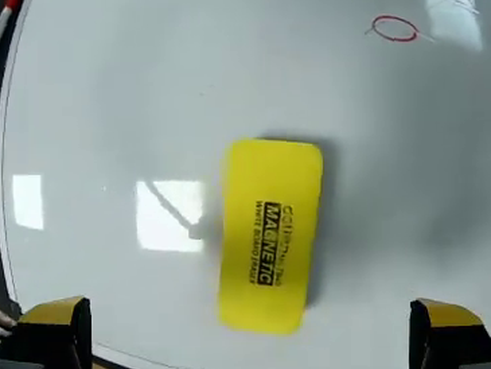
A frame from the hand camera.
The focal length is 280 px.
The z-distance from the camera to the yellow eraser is 6 inches.
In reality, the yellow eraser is 2 inches wide.
